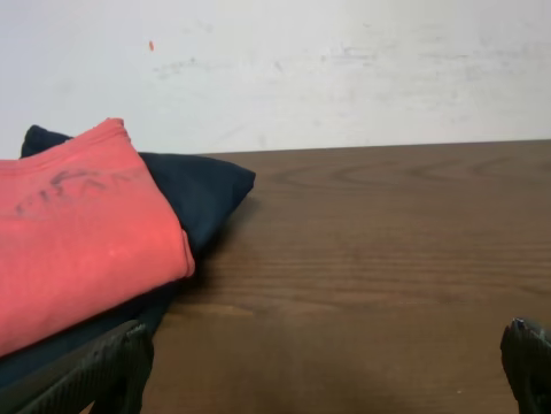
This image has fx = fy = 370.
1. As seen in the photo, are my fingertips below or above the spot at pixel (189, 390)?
above
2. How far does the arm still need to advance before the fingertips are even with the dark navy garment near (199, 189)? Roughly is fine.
11 inches
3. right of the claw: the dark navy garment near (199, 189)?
no
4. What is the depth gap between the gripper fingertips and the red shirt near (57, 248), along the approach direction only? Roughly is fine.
5 inches
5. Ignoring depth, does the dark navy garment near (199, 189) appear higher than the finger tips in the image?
yes
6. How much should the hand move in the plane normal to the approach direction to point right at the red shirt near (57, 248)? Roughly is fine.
left by 7 inches, down by 2 inches
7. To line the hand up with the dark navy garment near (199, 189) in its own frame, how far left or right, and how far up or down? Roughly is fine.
left by 5 inches, down by 3 inches
